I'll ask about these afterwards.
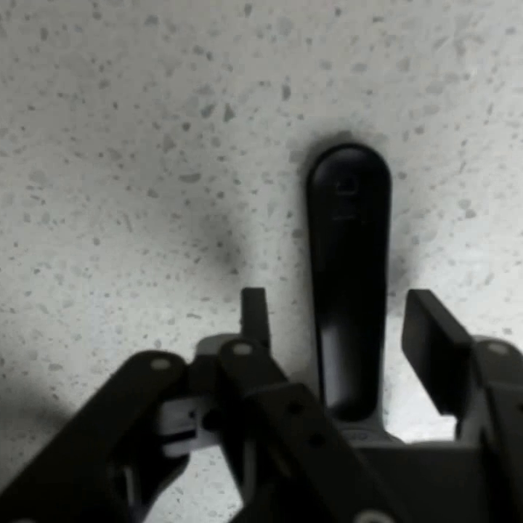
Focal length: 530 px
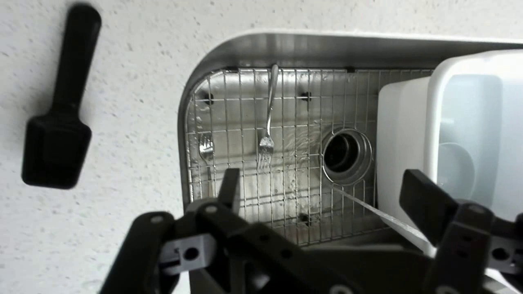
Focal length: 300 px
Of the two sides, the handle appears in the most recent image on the left.
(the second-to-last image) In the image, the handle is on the right.
